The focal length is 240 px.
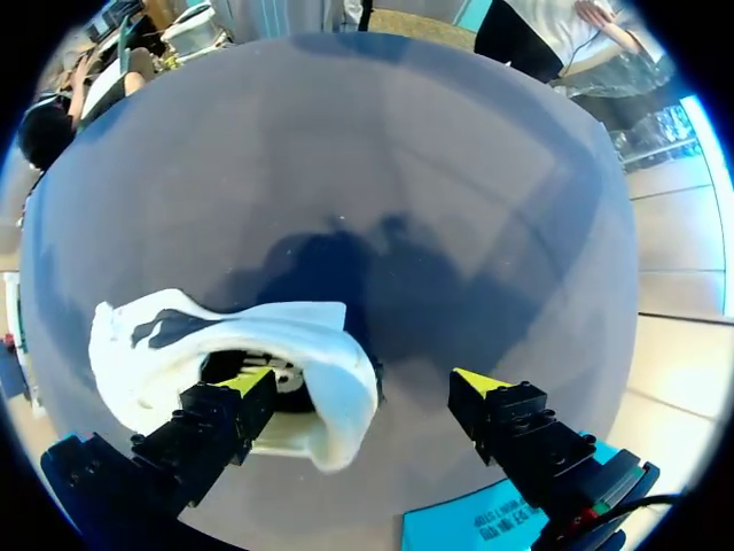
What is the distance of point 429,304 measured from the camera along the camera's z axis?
0.20m

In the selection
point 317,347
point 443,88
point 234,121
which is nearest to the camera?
point 317,347

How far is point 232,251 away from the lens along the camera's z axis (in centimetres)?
18.3

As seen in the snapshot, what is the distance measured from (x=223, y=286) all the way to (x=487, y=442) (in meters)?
0.21

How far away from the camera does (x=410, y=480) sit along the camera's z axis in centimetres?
20.5

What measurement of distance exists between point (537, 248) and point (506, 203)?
2.48 inches

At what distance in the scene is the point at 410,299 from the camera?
0.20 m

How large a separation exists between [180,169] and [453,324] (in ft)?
1.01

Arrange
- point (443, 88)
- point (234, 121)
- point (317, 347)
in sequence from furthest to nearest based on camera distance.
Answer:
point (443, 88), point (234, 121), point (317, 347)

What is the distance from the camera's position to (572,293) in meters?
0.23

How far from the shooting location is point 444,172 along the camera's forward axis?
0.20 meters

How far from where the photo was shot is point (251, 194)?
7.22 inches

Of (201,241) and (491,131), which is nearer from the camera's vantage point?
(201,241)

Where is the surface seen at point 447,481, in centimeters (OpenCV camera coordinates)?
(10.3, 24.8, 21.1)

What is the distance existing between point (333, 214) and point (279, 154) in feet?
0.25

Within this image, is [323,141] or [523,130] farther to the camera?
[523,130]

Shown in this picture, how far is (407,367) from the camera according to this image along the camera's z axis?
0.20m

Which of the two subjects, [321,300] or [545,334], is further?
[545,334]

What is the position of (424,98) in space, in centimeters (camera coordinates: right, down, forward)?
(6.5, -19.8, 20.2)

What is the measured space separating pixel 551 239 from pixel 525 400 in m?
0.25

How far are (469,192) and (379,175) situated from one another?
0.294ft

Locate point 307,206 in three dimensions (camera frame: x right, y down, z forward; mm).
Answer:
(-47, -62, 190)

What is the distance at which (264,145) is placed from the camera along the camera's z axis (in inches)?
7.22
